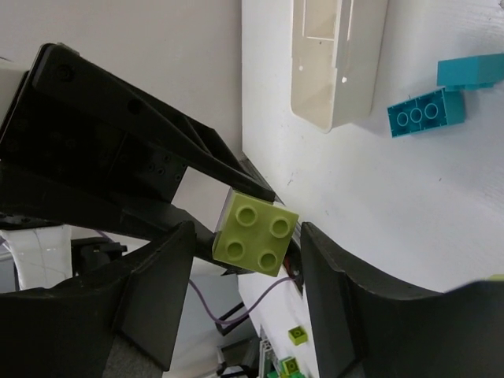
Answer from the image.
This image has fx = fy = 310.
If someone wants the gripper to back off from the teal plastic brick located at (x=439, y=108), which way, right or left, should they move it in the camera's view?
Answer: Left.
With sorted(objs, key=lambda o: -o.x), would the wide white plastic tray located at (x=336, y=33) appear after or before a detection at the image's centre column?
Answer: Before.
